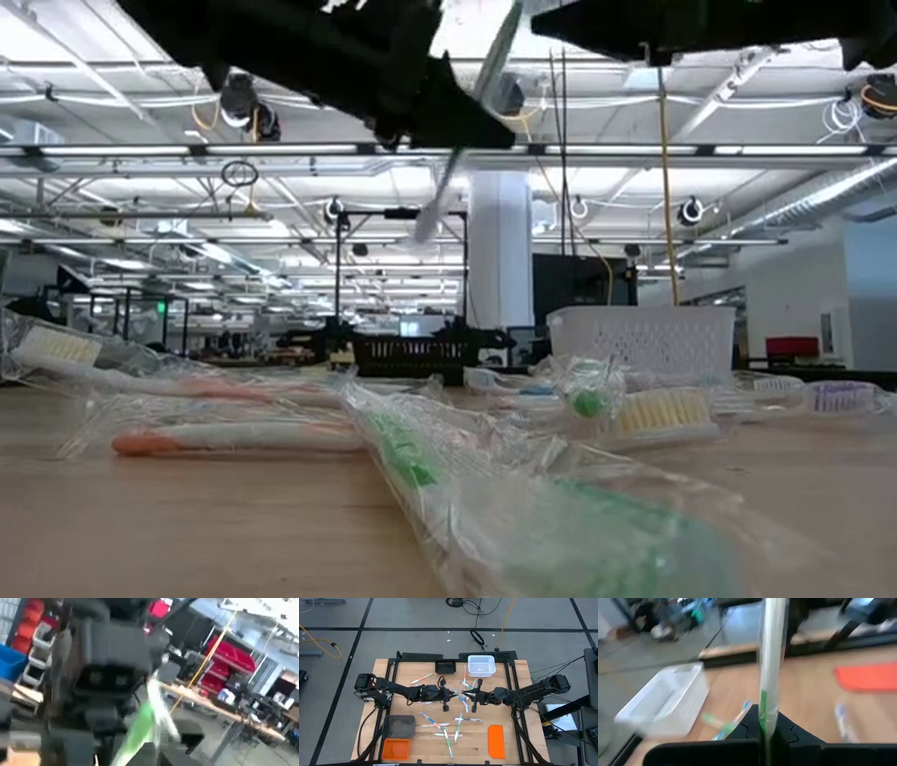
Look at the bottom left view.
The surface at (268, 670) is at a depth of 540.3 cm.
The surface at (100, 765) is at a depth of 19.4 cm.
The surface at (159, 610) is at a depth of 223.2 cm.
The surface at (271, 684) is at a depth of 508.0 cm.
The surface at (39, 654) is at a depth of 213.7 cm.
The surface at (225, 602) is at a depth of 530.6 cm.
